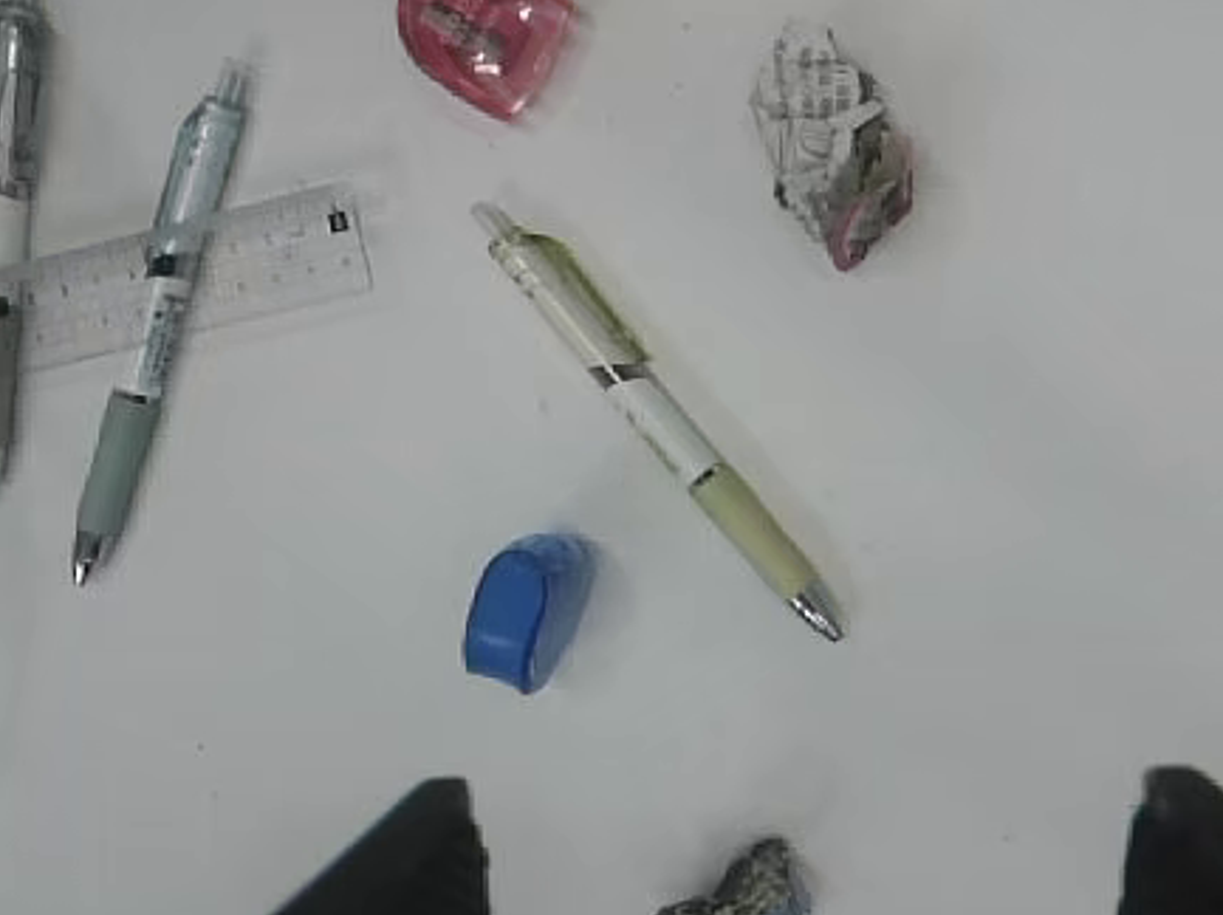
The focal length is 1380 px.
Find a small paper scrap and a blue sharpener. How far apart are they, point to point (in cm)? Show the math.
Small paper scrap: pixel (840, 159), depth: about 34.9 cm
Blue sharpener: pixel (532, 591), depth: about 33.8 cm
Difference in the image plane: about 13.2 cm
Depth difference = 34.9 - 33.8 = 1.1 cm
Distance = sqrt(difference in the image plane^2 + depth difference^2) = sqrt(13.2^2 + 1.1^2) = 13.2 cm
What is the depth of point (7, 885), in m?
0.401
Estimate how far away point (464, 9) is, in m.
0.357
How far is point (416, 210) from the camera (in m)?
0.376
